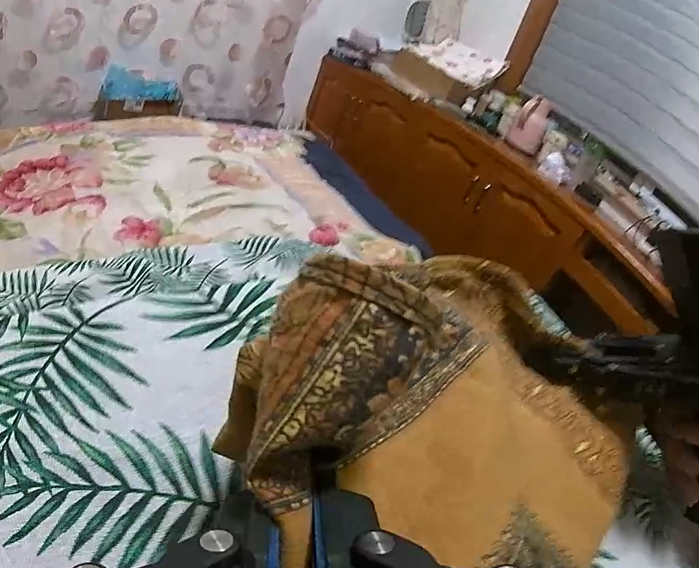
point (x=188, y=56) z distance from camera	1.554 m
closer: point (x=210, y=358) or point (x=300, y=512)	point (x=300, y=512)
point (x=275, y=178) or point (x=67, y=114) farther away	point (x=67, y=114)
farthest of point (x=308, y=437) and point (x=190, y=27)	point (x=190, y=27)
